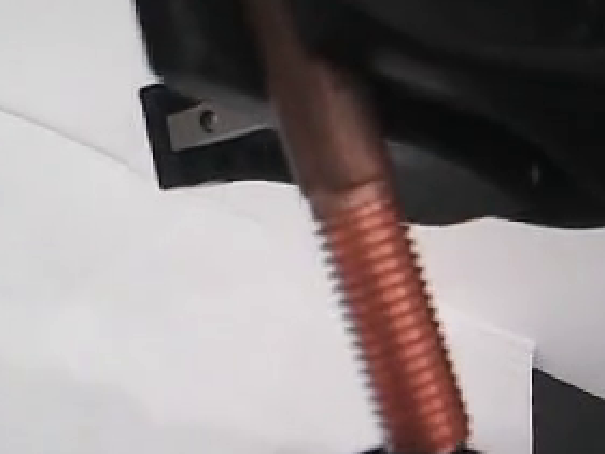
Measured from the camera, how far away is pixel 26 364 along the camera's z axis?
1.798 feet

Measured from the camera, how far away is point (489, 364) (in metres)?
0.702

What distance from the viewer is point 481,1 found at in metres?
0.112

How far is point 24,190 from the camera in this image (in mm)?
692

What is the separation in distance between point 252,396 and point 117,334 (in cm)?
8.2

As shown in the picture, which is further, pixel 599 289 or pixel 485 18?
pixel 599 289

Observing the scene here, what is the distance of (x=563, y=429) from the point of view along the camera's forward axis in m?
0.674

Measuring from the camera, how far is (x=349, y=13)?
0.101m

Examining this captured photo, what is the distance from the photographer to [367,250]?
0.102m

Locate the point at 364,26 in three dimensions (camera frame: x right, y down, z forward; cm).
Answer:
(0.6, -1.9, 10.2)

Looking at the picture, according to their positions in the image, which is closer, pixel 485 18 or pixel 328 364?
pixel 485 18

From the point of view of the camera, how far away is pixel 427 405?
0.103 metres

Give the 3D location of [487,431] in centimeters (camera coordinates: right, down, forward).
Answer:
(11.1, 12.4, 63.0)

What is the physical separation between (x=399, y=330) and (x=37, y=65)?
65.2cm

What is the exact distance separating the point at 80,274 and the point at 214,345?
0.089 m

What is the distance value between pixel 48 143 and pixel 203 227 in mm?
125

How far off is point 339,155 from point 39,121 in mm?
669

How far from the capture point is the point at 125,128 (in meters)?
0.723

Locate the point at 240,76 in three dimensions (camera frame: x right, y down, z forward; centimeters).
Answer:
(-0.6, -1.5, 10.7)

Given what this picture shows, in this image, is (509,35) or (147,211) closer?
(509,35)

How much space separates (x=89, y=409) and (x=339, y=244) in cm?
45.2
